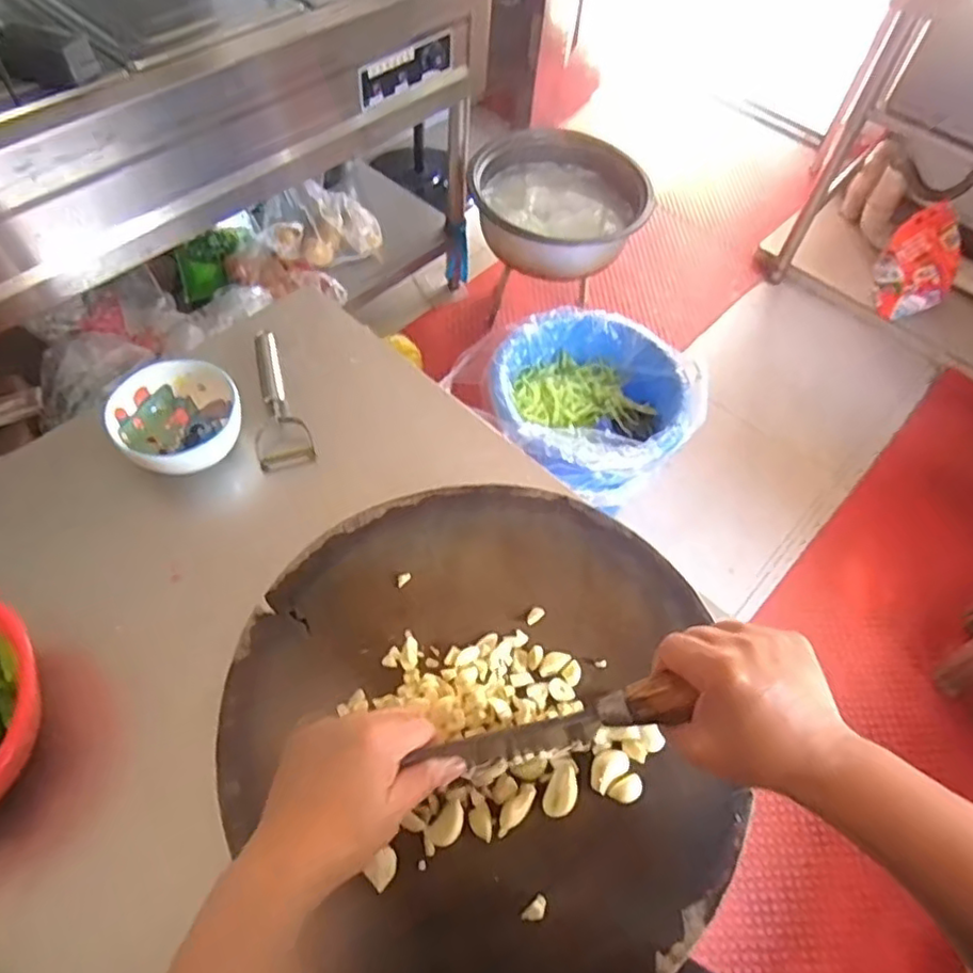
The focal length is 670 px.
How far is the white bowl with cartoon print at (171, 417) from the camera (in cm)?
63.0
